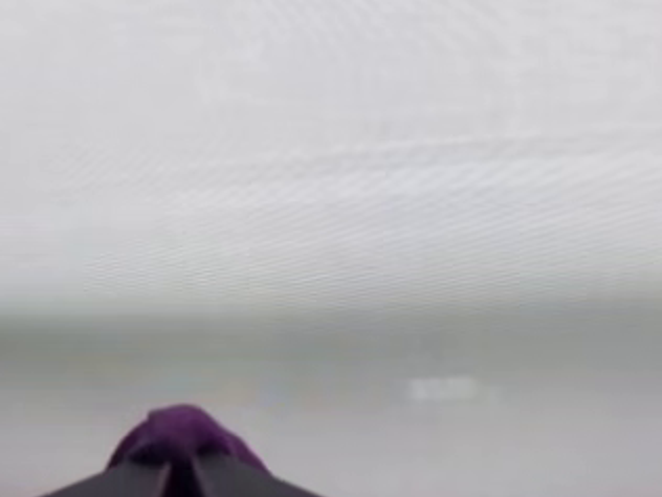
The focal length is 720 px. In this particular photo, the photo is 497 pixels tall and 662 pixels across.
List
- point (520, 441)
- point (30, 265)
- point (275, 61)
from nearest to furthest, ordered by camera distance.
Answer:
1. point (275, 61)
2. point (30, 265)
3. point (520, 441)

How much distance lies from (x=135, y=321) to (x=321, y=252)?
154mm

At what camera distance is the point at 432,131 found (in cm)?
40.2

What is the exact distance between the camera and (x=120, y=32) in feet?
1.212

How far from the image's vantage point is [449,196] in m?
0.429

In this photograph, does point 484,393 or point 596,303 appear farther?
point 484,393

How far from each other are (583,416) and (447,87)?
0.301 m

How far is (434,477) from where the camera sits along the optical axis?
0.597 m

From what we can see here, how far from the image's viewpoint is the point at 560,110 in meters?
0.388

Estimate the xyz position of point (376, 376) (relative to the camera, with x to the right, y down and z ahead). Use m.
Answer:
(0.035, 0.094, 0.529)

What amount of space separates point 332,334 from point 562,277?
165 mm

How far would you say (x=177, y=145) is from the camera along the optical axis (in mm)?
416

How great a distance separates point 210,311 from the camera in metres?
0.500

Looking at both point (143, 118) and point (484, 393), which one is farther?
point (484, 393)

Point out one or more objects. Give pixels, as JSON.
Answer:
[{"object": "shirt", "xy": [187, 433]}]

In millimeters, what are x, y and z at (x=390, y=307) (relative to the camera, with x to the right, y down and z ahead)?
(41, 39, 487)

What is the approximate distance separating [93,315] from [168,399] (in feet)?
0.329

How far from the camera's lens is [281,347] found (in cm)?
51.7
